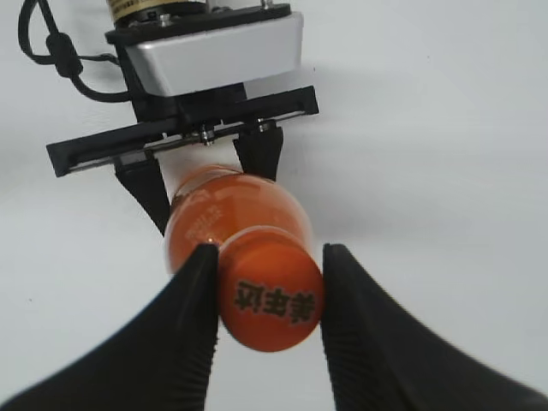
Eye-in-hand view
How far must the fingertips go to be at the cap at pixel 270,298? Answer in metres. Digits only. 0.014
